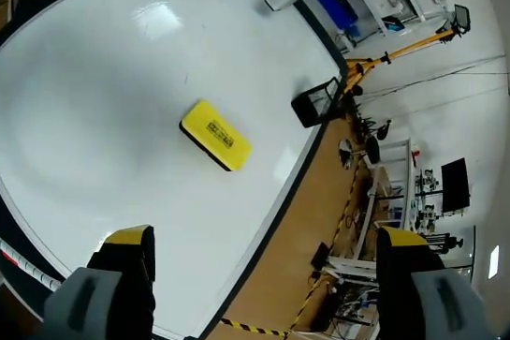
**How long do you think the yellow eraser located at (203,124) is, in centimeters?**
Judging from the image, the yellow eraser located at (203,124) is about 10.6 cm long.

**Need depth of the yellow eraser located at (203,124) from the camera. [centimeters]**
The yellow eraser located at (203,124) appears at a camera distance of 26.3 cm.

